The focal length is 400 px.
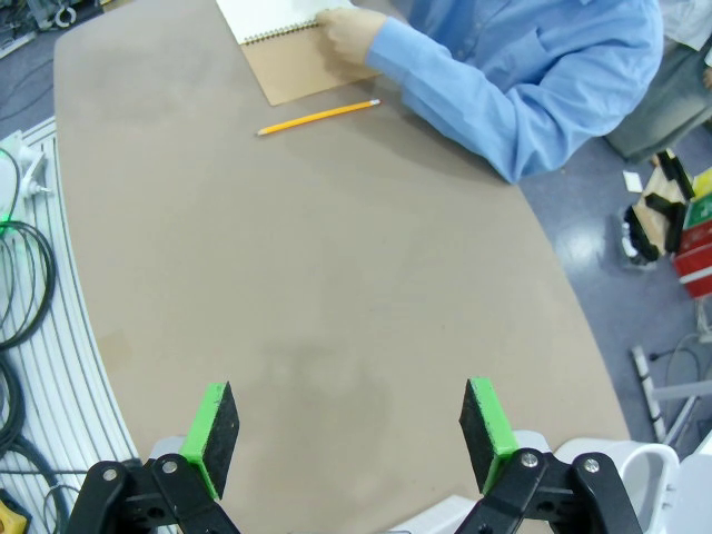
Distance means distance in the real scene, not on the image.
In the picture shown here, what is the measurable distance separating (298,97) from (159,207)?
0.790 ft

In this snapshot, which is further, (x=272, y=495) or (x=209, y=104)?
(x=209, y=104)

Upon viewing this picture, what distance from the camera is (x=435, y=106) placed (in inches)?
18.64

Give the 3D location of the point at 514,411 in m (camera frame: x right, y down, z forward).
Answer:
(0.199, 0.166, 0.461)

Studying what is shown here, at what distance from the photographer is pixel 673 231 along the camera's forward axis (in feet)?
5.453

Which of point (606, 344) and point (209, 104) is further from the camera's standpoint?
point (606, 344)

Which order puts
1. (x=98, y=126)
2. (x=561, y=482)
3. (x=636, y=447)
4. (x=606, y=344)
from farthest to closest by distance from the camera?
(x=606, y=344), (x=98, y=126), (x=636, y=447), (x=561, y=482)

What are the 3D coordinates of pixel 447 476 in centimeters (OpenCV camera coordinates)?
(10.9, 23.4, 43.0)

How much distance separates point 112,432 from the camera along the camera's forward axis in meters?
0.503

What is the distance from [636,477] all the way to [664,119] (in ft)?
5.787

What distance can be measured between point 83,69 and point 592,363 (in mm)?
902

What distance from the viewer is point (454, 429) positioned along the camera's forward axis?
44.5cm

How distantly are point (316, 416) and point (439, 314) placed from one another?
0.187 meters

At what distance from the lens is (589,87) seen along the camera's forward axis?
0.424m

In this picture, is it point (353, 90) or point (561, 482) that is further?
point (353, 90)

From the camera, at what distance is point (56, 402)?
49.4cm

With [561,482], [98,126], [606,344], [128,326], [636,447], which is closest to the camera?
[561,482]

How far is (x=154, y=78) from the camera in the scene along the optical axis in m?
0.500

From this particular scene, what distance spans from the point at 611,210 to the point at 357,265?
1.749m

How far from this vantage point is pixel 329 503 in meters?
0.404

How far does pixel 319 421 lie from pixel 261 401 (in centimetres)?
6.7

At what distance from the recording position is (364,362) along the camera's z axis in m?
0.450

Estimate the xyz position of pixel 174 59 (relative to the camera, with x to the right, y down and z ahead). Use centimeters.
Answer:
(-27.8, -33.5, 51.3)
